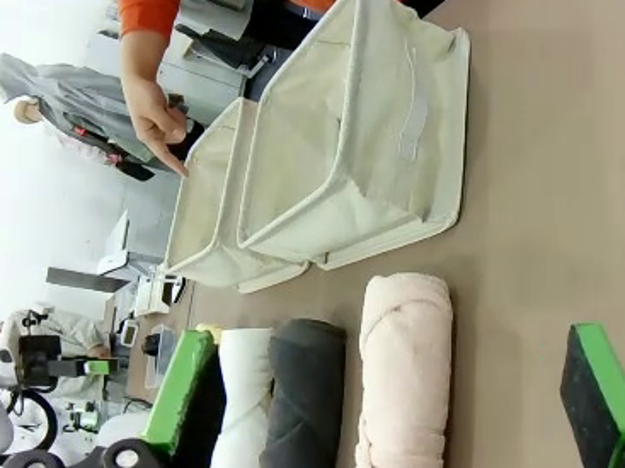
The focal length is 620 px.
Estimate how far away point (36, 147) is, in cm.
497.7
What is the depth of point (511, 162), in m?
0.521
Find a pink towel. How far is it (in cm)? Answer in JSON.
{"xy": [404, 400], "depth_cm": 46.7}
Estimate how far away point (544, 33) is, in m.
0.527
